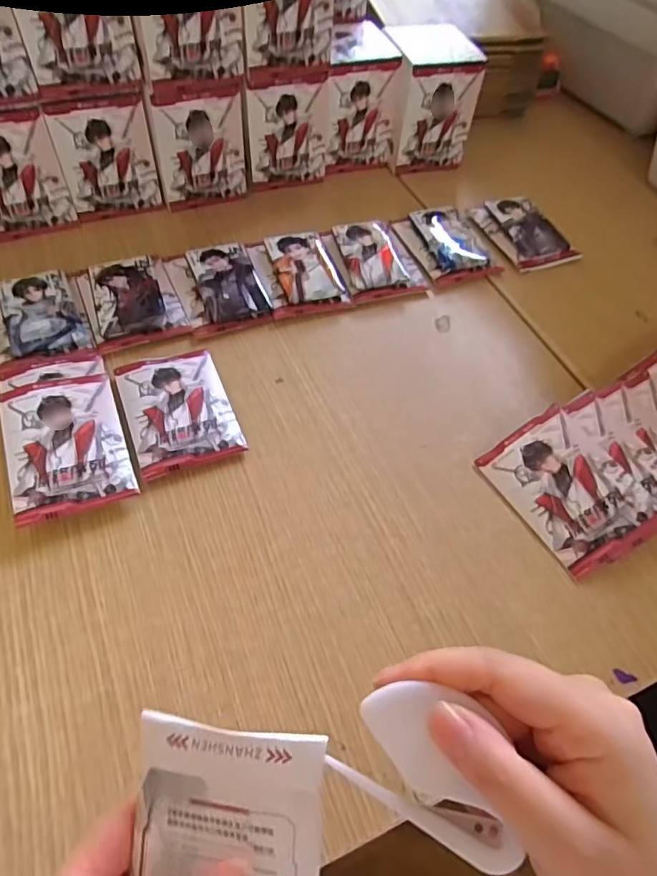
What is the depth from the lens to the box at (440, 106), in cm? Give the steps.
Edge pixels: (434, 24), (434, 169)
Physical size across the line of sight ≈ 15.8 cm
Apparent size = 169 − 24 = 145 px
Focal length ≈ 550 px
Distance from the camera = focal length × physical size ÷ apparent size = 550 × 15.8 ÷ 145 = 59.9 cm
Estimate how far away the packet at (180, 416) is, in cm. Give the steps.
Edge pixels: (159, 359), (190, 466)
Physical size across the line of sight ≈ 8.1 cm
Apparent size = √((190 − 159)² + (466 − 359)²) = 111 px
Distance from the camera = focal length × physical size ÷ apparent size = 550 × 8.1 ÷ 111 = 40.1 cm
